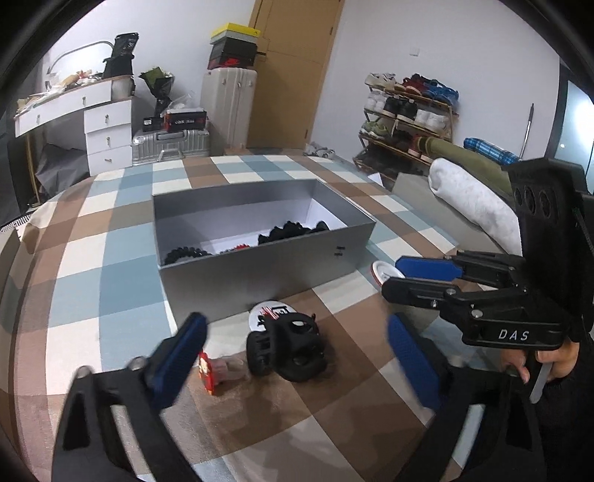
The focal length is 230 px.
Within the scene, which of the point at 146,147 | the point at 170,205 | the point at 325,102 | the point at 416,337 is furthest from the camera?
the point at 325,102

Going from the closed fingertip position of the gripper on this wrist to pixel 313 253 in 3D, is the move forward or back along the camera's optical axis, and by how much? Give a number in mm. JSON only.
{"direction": "forward", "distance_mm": 45}

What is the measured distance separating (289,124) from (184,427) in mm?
2430

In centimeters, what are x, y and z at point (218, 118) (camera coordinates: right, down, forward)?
(-51.7, -88.2, 124.4)

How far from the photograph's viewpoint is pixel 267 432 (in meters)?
0.106

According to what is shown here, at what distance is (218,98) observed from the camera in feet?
3.768

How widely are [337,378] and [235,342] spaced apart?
77 millimetres

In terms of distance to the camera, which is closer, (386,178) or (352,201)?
(352,201)

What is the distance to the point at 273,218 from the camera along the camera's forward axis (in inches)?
10.11

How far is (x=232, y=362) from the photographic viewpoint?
0.442 ft

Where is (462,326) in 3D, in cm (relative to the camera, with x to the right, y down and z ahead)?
(9.0, 4.0, 9.7)

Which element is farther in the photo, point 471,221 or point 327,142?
point 327,142

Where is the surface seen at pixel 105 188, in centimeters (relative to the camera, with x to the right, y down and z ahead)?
(-32.8, -11.2, 27.6)

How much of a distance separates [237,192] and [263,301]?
107 mm

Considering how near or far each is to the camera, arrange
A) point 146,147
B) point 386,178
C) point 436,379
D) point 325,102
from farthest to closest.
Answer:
point 325,102 → point 386,178 → point 146,147 → point 436,379

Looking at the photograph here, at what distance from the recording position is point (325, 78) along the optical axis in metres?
1.864

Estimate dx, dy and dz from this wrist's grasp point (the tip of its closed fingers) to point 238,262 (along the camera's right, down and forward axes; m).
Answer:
(-0.037, -0.029, 0.009)

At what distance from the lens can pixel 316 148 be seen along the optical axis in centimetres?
202.2

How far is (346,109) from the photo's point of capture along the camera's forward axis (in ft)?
5.927

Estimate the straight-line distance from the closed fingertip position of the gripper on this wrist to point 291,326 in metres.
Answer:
0.016

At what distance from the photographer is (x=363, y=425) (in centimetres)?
11.7

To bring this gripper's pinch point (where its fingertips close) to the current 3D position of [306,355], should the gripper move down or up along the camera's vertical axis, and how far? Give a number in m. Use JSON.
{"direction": "down", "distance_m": 0.028}

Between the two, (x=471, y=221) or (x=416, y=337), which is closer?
(x=416, y=337)

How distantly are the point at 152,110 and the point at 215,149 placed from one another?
2.317ft

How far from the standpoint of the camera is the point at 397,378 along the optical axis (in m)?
0.149

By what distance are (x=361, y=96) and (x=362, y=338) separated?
84.02 inches

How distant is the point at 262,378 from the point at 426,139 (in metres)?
0.516
